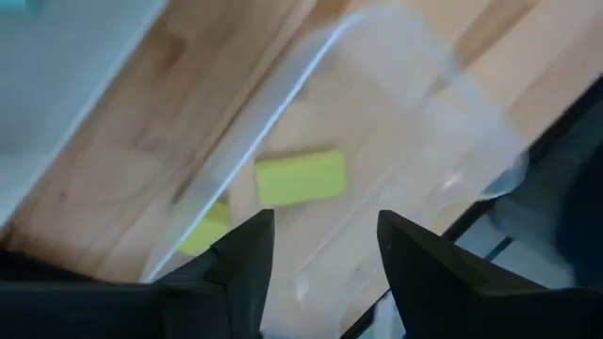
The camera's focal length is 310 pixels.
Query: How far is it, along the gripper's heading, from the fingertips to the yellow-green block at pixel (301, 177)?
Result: Roughly 0.109 m
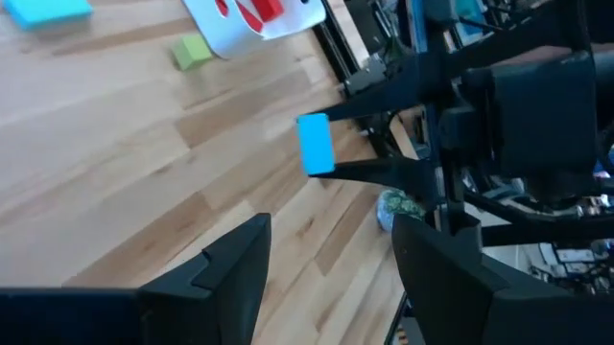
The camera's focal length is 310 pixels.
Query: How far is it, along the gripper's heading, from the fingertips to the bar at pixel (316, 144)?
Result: Roughly 0.057 m
